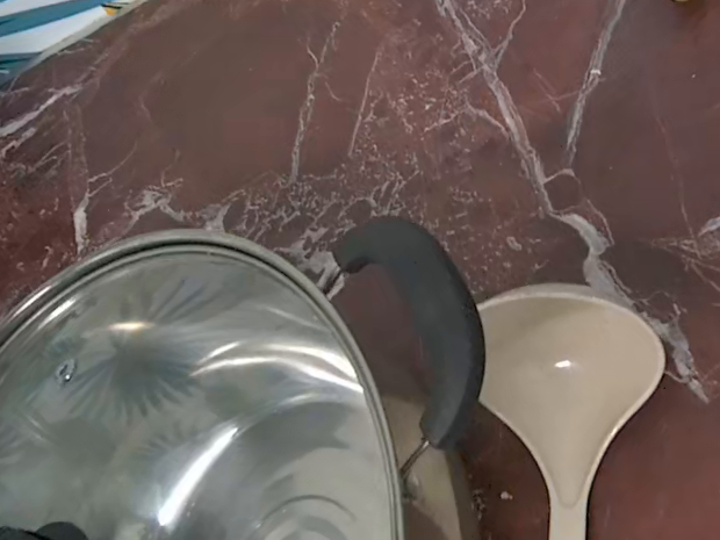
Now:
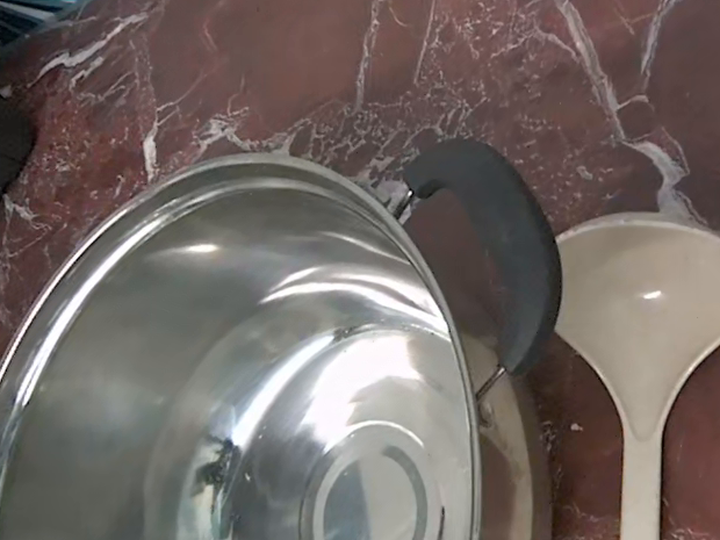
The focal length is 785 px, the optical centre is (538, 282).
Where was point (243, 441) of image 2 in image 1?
[168, 521]
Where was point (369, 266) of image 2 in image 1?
[299, 338]
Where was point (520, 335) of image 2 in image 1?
[445, 406]
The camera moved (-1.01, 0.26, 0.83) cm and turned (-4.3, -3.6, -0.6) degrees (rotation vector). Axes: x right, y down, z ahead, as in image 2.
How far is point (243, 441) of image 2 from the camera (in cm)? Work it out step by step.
In image 1: (168, 521)
Lens distortion: small, but non-square pixels can throw off triangulation
Depth: about 42.3 cm
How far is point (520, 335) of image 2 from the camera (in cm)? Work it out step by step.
In image 1: (445, 406)
Lens distortion: small, but non-square pixels can throw off triangulation
Depth: about 24.5 cm
